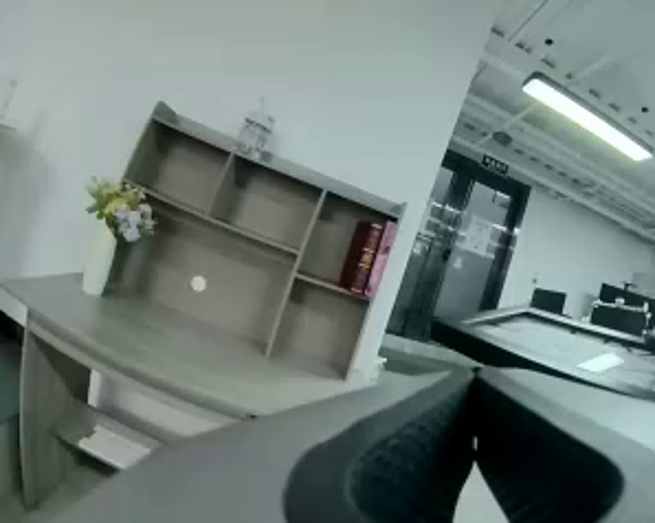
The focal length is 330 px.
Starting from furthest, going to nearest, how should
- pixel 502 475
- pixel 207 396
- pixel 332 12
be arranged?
pixel 332 12, pixel 207 396, pixel 502 475

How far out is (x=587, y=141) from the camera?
88.79 inches

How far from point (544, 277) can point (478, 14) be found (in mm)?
3342

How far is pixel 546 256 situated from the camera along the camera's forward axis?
11.199 feet

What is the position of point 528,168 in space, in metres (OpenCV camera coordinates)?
(2.166, -1.020, 3.091)

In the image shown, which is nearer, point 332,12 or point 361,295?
point 361,295

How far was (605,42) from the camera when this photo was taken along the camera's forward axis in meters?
1.265

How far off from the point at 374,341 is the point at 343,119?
0.785m

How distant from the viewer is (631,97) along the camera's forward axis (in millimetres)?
1520

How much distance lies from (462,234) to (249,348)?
3.169m

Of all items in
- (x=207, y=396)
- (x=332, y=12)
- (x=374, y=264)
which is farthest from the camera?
(x=332, y=12)

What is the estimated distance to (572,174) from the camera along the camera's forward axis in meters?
2.946

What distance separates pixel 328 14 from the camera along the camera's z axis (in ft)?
3.665

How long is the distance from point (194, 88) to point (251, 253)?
2.015ft

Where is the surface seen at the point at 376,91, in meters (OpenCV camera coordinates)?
(0.147, -0.619, 1.124)

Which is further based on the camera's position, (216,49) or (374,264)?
(216,49)

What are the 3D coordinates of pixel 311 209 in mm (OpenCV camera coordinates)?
(-58, -171, 1156)

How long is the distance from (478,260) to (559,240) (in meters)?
1.107

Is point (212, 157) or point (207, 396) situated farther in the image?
point (212, 157)

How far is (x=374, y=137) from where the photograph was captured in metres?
1.135

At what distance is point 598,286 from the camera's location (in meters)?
3.400

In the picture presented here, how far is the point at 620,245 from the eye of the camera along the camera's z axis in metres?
3.346

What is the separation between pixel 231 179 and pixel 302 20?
2.146 feet
